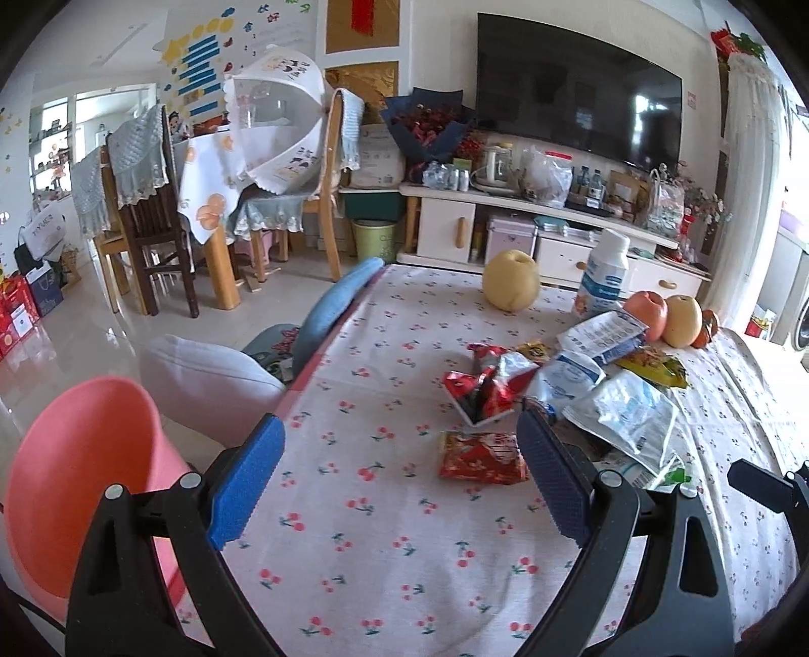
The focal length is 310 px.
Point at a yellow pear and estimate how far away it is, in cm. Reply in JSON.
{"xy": [511, 281], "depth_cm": 36.6}
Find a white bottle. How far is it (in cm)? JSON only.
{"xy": [602, 281], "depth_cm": 32.7}
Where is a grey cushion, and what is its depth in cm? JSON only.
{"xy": [213, 384], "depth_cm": 27.5}
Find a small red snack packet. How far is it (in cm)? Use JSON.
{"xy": [481, 458], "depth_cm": 18.9}
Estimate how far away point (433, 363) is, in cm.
30.6
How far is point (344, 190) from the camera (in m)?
1.41
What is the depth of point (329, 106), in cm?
100.4
